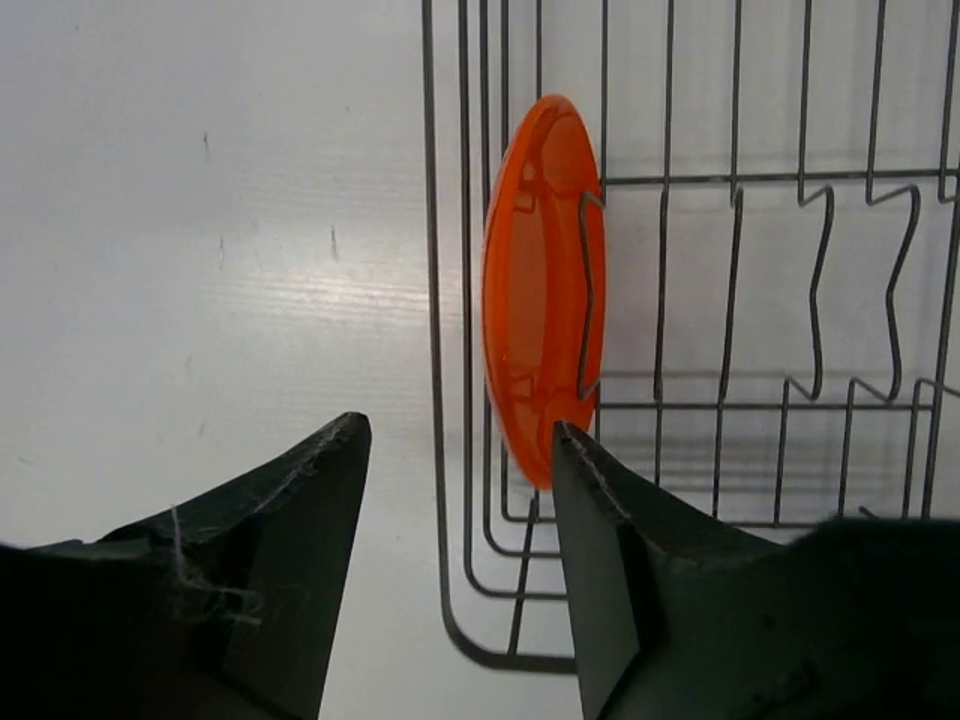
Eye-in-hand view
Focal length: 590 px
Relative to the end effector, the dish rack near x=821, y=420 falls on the right.
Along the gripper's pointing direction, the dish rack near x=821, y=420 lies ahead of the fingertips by 92 millimeters.
